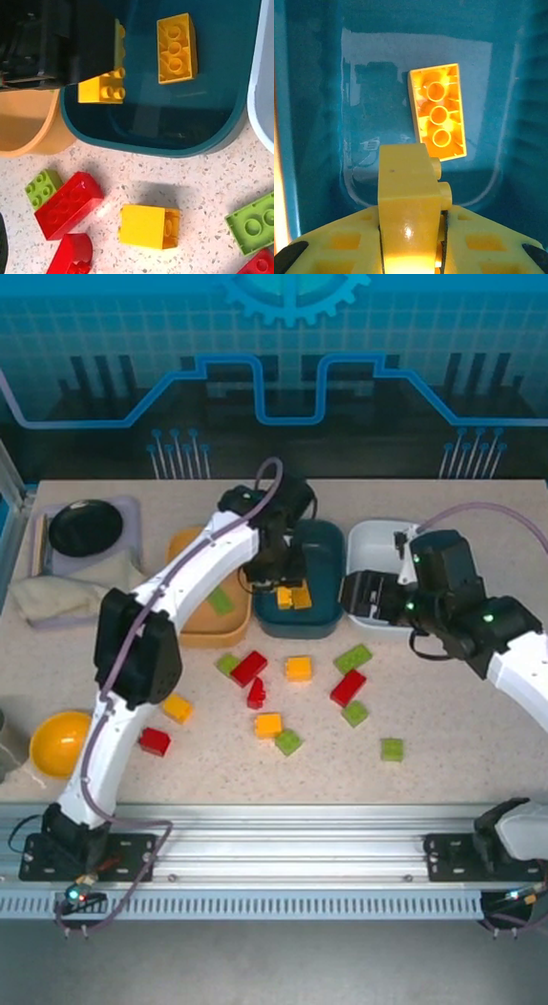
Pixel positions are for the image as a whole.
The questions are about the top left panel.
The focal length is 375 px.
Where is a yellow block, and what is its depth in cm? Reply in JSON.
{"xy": [149, 227], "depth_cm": 29.4}
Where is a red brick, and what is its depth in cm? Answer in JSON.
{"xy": [67, 203], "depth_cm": 35.1}
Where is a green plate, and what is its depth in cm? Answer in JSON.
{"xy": [269, 216], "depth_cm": 27.8}
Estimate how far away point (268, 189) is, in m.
0.292
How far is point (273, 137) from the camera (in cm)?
24.8
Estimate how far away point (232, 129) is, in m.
0.256
